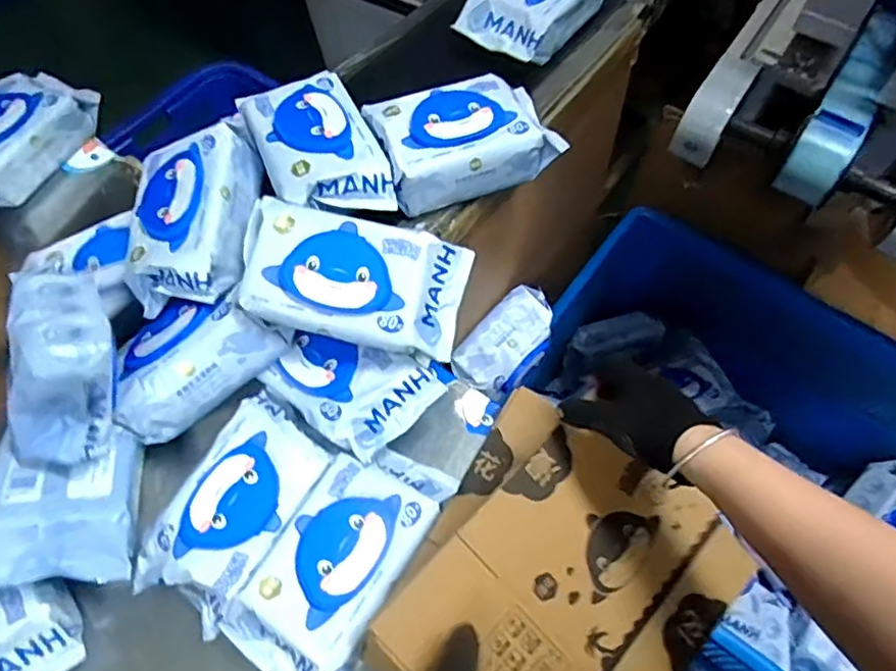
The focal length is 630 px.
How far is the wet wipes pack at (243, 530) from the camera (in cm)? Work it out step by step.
Opposite edges: (268, 396), (140, 592)
True size ≈ 21.2 cm
Apparent size = √((268 − 140)² + (592 − 396)²) = 234 px
Distance from the camera = focal length × true size ÷ apparent size = 630 × 21.2 ÷ 234 = 57.1 cm
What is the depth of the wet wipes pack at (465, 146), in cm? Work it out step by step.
Opposite edges: (397, 197), (569, 145)
True size ≈ 19.0 cm
Apparent size = √((569 − 397)² + (197 − 145)²) = 180 px
Distance from the camera = focal length × true size ÷ apparent size = 630 × 19.0 ÷ 180 = 66.5 cm
